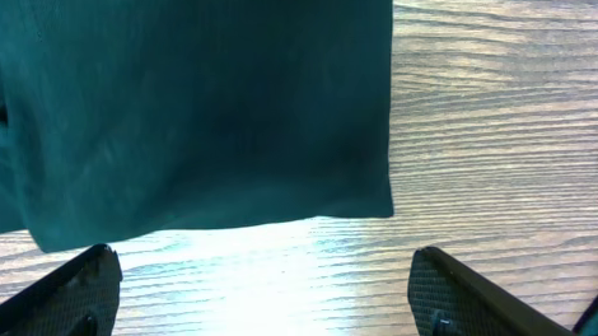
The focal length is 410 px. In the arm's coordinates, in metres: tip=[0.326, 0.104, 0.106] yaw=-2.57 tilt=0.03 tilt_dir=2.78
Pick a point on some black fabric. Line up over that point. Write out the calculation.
Black fabric: pixel (172, 18)
Going straight down, the gripper lands at: (260, 87)
Gap right in the picture ≈ -0.039 m
Gap up in the picture ≈ 0.032 m
Picture right, in the arm's axes = (cos(yaw), sin(yaw)) = (cos(-2.57), sin(-2.57)) = (-0.841, -0.541)
Picture up, in the arm's axes = (-sin(yaw), cos(yaw)) = (0.541, -0.841)
Move = gap right × picture right + gap up × picture up = -0.039 × (-0.841, -0.541) + 0.032 × (0.541, -0.841) = (0.050, -0.006) m
New position = tip + move = (0.326, 0.104) + (0.050, -0.006) = (0.376, 0.098) m
Length of the move = √(0.050² + (-0.006)²) = 0.050 m
Already lined up (within 0.02 m)? 0.050 ≥ 0.02, so no
